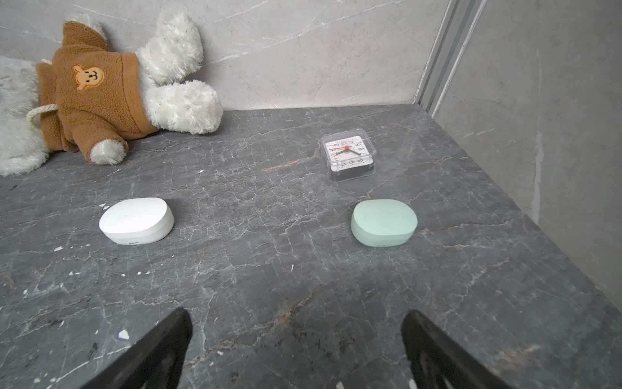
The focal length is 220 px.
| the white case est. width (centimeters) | 4.4 |
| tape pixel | Not visible. |
